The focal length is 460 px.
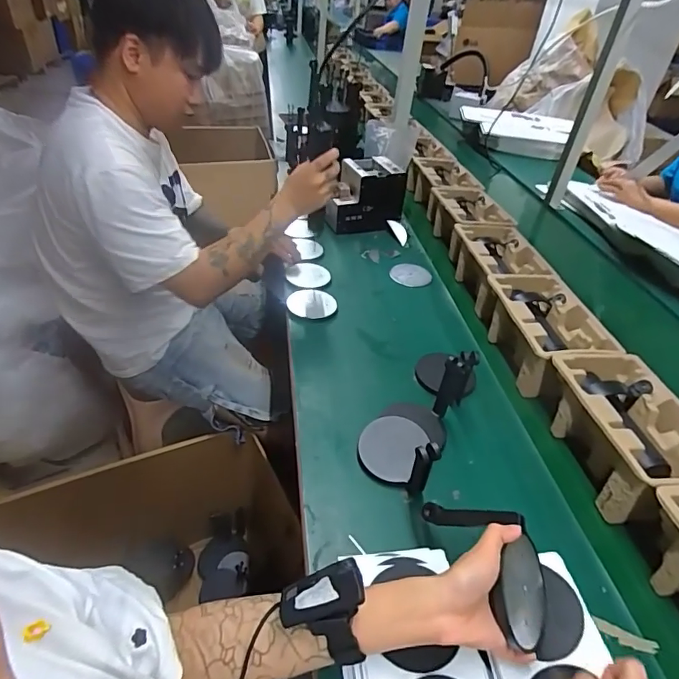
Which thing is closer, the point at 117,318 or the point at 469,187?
the point at 117,318

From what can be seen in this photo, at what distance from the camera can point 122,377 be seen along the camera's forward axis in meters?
1.043

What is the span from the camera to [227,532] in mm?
1266

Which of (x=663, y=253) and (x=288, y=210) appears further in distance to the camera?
(x=663, y=253)

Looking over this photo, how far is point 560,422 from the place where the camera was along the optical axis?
69.9cm

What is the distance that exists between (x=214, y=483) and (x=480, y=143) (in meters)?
1.665

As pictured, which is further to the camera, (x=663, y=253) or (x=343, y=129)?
(x=343, y=129)

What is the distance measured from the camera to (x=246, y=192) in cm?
150.9

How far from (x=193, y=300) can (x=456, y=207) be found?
65.5 cm

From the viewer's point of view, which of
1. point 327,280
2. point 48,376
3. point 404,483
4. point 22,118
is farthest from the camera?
point 22,118

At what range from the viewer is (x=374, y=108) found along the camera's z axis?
6.073ft

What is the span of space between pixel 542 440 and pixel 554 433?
0.035m

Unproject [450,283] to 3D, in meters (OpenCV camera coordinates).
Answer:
(0.260, -0.132, 1.081)

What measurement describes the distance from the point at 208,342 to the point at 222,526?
53.7 cm

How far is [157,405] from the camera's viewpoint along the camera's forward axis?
110.0cm

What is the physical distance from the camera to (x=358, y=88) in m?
1.195

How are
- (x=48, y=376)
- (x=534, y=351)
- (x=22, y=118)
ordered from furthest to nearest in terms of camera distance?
1. (x=22, y=118)
2. (x=48, y=376)
3. (x=534, y=351)

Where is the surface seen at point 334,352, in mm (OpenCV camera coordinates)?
(-8, 24, 836)

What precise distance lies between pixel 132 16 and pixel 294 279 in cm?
57.2

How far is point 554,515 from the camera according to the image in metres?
0.586

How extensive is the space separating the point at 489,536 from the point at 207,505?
3.157 feet

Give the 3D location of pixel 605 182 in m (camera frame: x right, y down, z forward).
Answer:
(0.886, -0.522, 1.537)

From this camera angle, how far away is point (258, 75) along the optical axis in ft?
5.939
